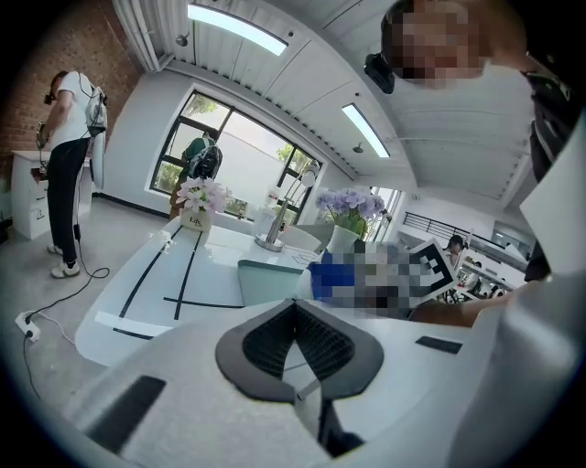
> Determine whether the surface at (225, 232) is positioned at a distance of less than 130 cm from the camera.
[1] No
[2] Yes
[2]
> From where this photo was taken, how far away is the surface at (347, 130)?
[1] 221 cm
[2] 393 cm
[1]
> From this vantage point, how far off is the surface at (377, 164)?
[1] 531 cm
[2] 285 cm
[2]
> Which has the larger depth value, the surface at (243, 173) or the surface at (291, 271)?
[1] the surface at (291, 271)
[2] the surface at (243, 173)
[2]
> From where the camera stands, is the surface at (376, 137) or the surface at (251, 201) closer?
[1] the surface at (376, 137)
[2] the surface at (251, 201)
[1]
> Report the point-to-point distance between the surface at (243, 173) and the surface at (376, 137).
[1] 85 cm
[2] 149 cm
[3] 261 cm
[3]
